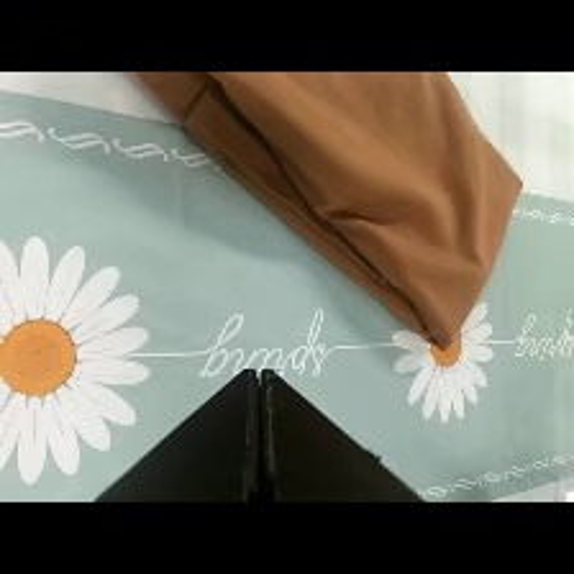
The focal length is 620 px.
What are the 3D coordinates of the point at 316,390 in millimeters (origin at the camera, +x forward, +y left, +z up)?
(409, -33, -62)

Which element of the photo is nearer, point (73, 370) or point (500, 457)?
point (73, 370)

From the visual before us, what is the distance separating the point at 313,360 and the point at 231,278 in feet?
0.270

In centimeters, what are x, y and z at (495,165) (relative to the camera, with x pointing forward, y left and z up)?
(52.4, -19.4, 11.2)

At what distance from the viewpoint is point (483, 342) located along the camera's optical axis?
516 millimetres

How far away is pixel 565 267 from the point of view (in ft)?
1.955

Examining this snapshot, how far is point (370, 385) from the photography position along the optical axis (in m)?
0.439

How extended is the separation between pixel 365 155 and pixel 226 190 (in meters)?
0.103

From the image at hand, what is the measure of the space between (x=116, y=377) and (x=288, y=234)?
14.6 centimetres

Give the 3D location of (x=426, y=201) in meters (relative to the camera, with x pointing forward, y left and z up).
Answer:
(0.440, -0.114, 0.069)

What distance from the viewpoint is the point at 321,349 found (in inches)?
16.30

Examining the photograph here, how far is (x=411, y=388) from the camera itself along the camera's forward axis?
0.463m

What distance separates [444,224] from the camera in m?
0.455

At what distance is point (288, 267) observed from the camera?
402mm

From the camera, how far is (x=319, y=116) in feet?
1.296

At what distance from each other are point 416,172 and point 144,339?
0.771 ft

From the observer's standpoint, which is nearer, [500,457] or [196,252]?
[196,252]

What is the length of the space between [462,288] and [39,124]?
31.8cm

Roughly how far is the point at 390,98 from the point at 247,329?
0.663 ft

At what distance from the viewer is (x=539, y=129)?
58.3cm
